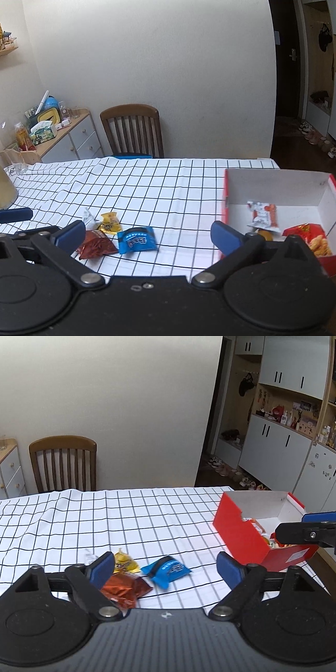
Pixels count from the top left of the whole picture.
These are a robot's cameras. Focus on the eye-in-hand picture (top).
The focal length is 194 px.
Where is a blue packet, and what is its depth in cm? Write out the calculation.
Location: (137, 239)
Endpoints: (117, 242), (155, 237)
Span in pixels = √((155 − 117)² + (242 − 237)²) = 38 px
Actual span ≈ 8.1 cm
Distance = focal length × actual span ÷ span in pixels = 194 × 8.1 ÷ 38 = 41.4 cm
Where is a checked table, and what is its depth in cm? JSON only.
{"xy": [166, 182], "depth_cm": 55.6}
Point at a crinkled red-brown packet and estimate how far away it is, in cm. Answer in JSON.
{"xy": [96, 244], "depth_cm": 37.0}
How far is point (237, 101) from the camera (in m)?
1.050
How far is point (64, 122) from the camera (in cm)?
112.7
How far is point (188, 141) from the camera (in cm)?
130.1
